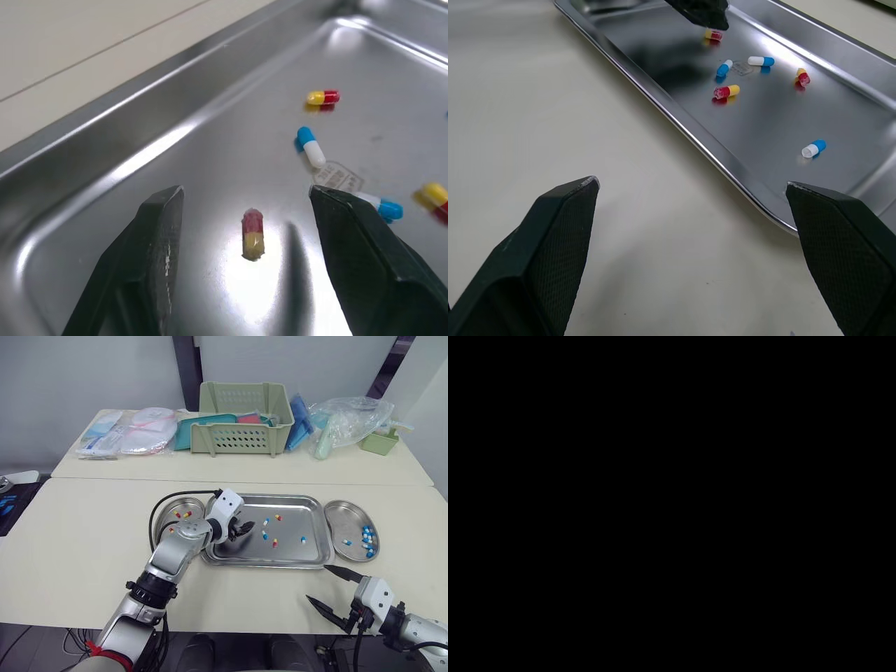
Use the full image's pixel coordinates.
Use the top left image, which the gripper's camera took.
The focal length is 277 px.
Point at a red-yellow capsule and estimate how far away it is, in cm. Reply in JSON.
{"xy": [252, 233], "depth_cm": 11.3}
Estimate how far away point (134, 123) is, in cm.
13.1
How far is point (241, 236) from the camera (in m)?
0.12
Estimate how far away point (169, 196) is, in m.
0.10
